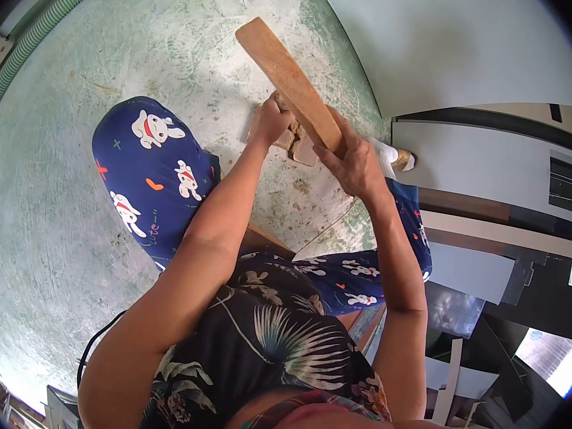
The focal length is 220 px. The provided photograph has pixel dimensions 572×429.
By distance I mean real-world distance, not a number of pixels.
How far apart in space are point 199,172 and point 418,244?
50.5 cm

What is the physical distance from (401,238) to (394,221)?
0.097ft

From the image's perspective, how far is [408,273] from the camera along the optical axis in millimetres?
289

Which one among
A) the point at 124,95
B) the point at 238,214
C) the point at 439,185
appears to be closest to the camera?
the point at 238,214

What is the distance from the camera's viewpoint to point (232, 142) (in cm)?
57.4

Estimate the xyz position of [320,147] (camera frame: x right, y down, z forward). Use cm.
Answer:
(5.0, -9.6, 30.8)

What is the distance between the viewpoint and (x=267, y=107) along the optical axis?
15.27 inches

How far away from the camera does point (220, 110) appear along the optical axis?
1.773 feet

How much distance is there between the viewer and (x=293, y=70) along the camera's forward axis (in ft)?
0.786

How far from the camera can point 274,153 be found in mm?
615

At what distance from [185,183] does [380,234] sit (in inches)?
11.22

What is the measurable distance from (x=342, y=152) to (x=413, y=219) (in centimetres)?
34.2

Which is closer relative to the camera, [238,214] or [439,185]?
[238,214]

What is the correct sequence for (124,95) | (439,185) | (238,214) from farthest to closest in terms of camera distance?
(439,185) > (124,95) > (238,214)

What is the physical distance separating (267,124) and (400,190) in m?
0.398

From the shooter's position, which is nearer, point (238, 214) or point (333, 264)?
point (238, 214)

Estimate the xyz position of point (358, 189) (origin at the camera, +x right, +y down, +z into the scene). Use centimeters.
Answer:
(10.3, -3.5, 30.2)

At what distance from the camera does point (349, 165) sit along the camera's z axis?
0.296m

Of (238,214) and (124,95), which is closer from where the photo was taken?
(238,214)

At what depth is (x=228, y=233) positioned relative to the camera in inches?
11.98

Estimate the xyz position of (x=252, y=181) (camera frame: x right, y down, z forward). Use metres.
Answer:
(-0.054, -0.053, 0.351)

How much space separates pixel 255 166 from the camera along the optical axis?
355mm

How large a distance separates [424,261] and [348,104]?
534mm
